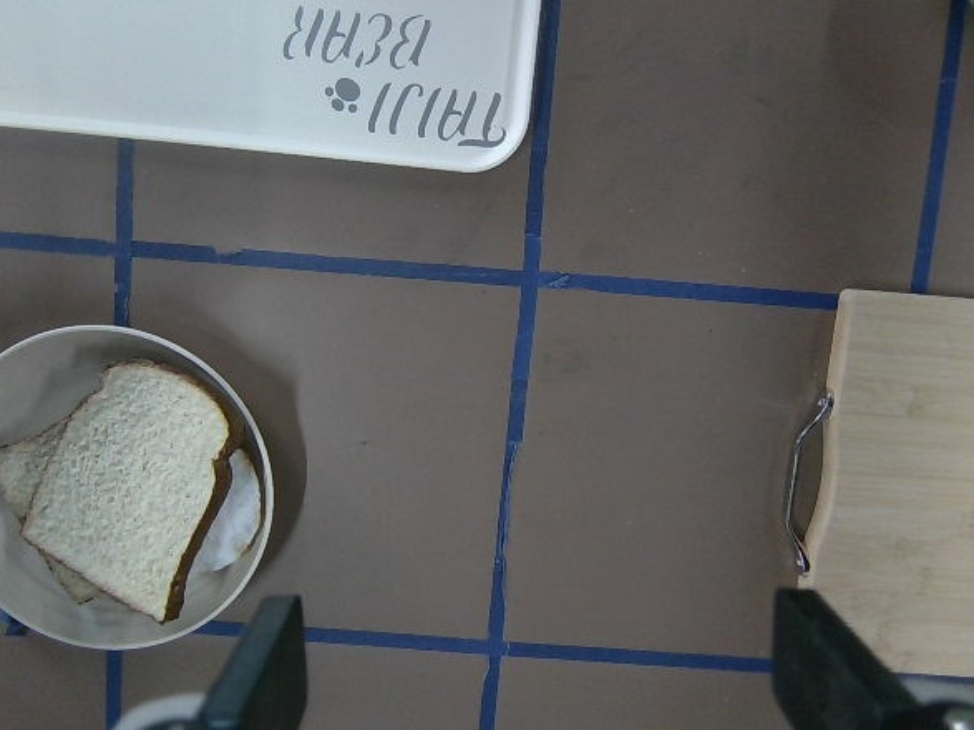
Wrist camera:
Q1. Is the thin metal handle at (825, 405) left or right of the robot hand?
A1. Right.

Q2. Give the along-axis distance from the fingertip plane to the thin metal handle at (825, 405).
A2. 308 mm.

